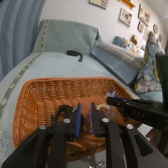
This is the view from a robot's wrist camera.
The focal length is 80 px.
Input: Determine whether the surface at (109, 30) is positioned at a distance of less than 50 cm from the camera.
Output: No
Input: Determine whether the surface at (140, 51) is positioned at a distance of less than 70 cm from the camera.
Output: No
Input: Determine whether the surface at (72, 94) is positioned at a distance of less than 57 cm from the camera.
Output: Yes
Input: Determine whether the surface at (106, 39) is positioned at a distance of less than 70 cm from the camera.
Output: No
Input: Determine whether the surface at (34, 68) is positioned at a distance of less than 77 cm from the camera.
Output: Yes
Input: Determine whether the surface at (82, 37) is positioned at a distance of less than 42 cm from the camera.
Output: No
